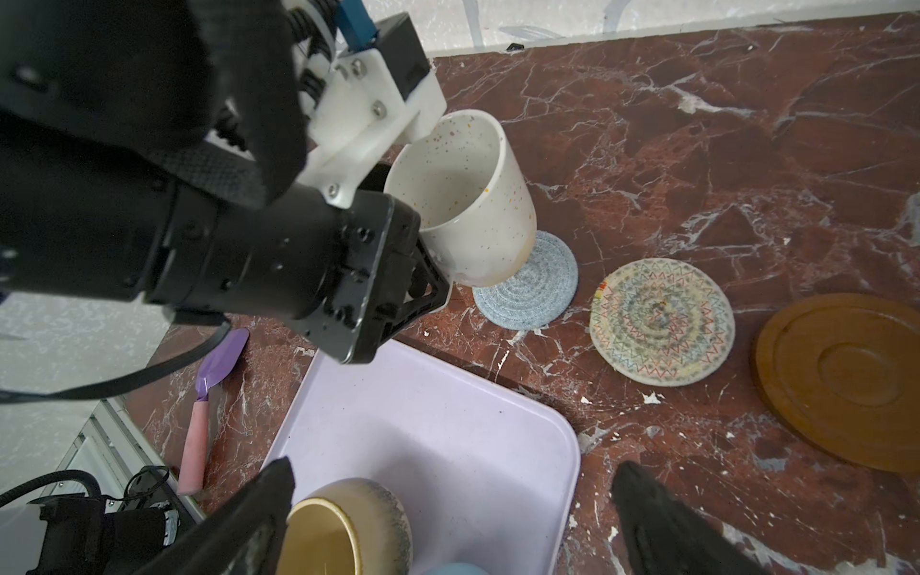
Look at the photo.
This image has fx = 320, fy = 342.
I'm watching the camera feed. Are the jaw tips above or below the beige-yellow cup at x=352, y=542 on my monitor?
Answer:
above
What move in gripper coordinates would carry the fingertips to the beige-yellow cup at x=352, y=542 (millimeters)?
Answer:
left by 63; down by 157; forward by 65
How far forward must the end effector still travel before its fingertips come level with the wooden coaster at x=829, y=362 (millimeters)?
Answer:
116
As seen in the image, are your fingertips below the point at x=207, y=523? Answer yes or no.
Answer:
no
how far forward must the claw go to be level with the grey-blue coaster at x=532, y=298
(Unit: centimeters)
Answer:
22.5
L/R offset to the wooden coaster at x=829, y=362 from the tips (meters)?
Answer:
right by 0.269
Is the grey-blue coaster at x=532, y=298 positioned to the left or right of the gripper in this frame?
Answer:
right
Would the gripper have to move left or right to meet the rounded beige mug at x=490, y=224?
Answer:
right
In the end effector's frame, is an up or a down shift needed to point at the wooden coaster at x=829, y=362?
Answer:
down
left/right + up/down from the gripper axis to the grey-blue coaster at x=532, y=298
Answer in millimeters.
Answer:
right by 88; down by 67
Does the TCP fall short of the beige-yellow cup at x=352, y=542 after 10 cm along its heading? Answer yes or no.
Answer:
no
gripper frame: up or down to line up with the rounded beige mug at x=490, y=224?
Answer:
up
